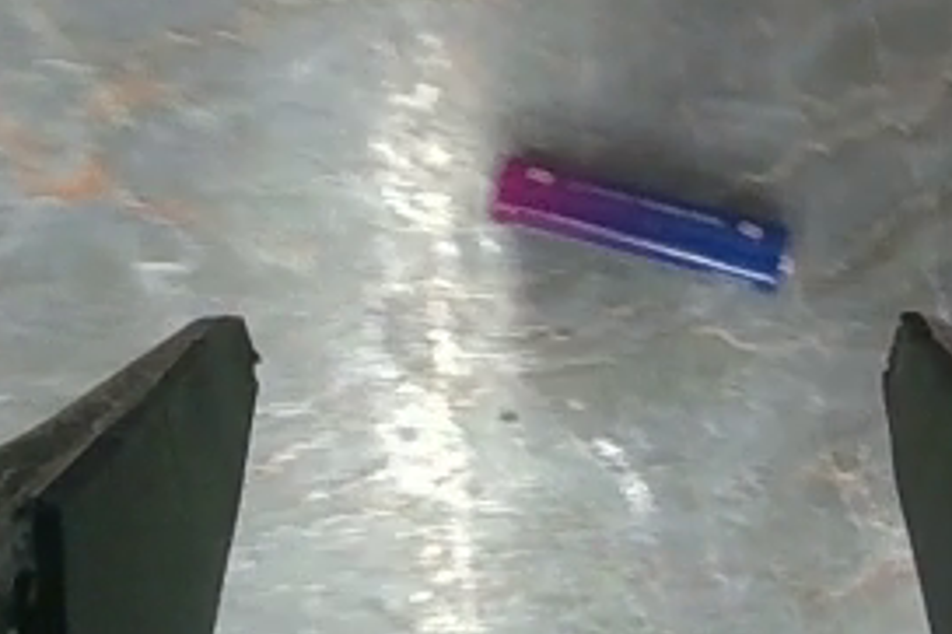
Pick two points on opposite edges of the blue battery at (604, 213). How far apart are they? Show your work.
Real size ≈ 4.3 cm
Opposite edges: (499, 186), (790, 261)
Size in the image = √((790 - 499)² + (261 - 186)²) = 301 px
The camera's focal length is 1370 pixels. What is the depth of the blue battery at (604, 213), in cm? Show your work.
Distance = focal length · real size / size in the image = 1370 · 4.3 / 301 = 19.6 cm
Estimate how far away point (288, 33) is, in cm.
20.7
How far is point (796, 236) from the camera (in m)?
0.200
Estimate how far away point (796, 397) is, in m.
0.203
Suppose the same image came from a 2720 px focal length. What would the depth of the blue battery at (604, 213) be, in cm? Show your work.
Distance = focal length · real size / size in the image = 2720 · 4.3 / 301 = 38.9 cm
